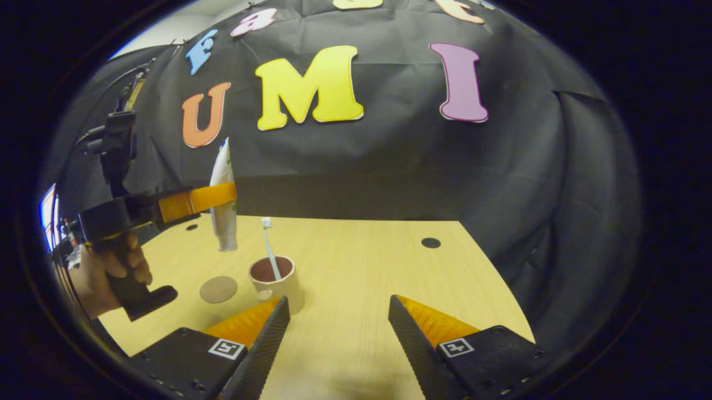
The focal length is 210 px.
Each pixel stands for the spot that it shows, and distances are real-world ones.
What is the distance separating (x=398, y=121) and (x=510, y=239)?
57.3cm

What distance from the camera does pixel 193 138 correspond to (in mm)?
613

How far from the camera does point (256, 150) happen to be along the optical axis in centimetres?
60.1

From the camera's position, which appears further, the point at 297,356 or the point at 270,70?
the point at 270,70

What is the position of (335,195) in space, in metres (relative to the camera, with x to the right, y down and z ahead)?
(-0.064, -0.015, 0.627)

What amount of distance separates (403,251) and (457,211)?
0.26 m

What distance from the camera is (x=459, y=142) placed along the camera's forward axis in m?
0.48

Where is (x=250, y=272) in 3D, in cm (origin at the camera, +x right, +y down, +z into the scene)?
(-16.2, 12.5, 26.3)

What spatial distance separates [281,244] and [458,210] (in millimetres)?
540

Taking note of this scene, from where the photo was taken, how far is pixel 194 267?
36.7 cm

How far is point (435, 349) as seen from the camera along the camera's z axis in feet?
0.21

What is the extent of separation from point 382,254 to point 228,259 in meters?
0.39

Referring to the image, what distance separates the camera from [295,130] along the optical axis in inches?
22.07

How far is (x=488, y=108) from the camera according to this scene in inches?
16.44

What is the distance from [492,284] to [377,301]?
24.8 centimetres

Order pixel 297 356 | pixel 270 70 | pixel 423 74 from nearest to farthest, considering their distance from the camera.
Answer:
pixel 297 356
pixel 423 74
pixel 270 70

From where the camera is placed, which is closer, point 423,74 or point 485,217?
point 423,74

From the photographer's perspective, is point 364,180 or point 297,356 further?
point 364,180

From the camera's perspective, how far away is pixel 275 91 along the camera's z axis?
20.65 inches

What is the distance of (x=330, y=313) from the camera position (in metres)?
0.28

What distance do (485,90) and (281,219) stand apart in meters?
0.81

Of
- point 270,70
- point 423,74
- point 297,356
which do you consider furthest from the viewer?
point 270,70

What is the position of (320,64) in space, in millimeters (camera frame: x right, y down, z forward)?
(-94, -467, 468)
